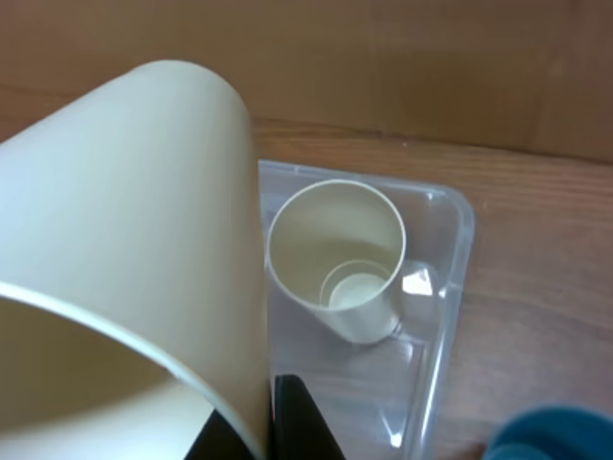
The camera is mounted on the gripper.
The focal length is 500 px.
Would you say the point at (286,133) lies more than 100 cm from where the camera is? No
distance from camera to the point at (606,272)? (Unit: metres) Close to 0.459 m.
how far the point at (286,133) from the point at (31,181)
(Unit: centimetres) It's about 53.0 cm.
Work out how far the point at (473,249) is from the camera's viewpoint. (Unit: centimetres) I'd say 49.1 cm.
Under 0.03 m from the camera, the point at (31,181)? No
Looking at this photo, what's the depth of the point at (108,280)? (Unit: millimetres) 64 mm.
